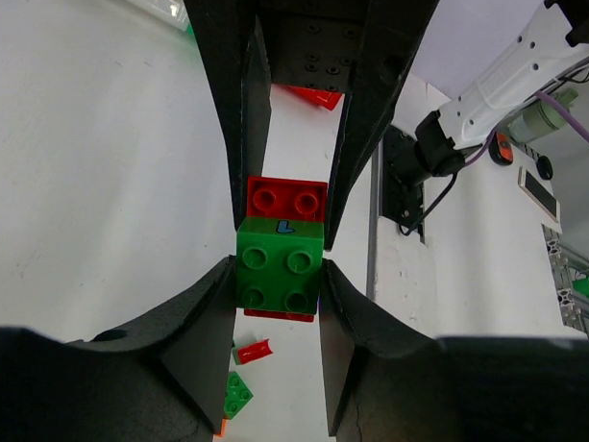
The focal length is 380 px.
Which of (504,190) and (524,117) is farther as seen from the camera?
(524,117)

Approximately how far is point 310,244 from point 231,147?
0.05 metres

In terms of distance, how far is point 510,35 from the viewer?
723 mm

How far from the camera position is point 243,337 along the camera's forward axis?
1.345 feet

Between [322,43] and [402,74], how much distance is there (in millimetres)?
46

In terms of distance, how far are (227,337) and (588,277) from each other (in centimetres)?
104.1

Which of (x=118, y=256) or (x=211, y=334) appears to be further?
(x=118, y=256)

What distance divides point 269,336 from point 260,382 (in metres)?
0.05

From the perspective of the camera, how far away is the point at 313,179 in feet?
1.82

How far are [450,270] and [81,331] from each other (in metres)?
0.56

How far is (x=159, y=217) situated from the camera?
0.41 m

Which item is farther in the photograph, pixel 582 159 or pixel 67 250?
pixel 582 159

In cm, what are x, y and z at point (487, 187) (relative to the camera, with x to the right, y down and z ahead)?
(42.2, -7.2, 81.8)

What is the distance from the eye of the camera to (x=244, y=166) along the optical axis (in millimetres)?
147

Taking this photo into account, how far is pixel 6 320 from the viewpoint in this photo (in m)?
0.31

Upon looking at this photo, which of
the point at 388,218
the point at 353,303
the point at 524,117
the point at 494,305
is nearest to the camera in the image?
the point at 353,303

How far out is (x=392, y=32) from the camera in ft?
0.37

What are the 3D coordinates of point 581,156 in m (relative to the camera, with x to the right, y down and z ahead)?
(0.822, -0.185, 1.067)

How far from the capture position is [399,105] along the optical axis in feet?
2.43

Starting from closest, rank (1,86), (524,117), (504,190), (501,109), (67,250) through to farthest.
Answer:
(67,250), (1,86), (501,109), (504,190), (524,117)

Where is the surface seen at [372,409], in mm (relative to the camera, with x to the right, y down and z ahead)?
(12, 30, 60)

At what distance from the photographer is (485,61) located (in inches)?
30.56

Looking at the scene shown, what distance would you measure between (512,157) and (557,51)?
578 millimetres
